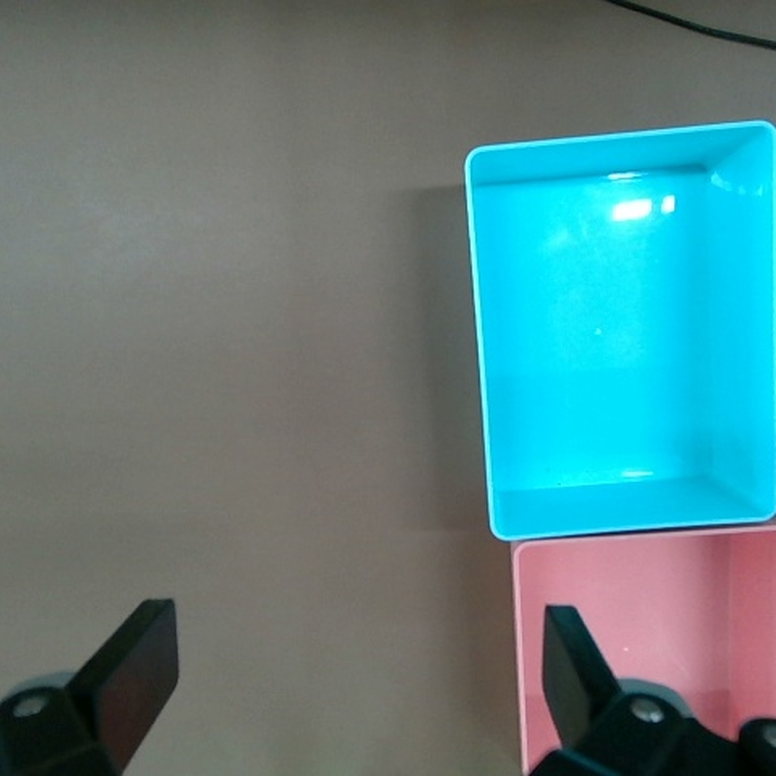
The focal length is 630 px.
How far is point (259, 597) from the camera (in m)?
0.648
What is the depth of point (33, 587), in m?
0.654
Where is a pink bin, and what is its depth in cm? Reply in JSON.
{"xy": [687, 610], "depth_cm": 63.4}
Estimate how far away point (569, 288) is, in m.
0.595
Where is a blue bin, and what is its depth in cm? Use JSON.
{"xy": [626, 249], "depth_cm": 58.8}
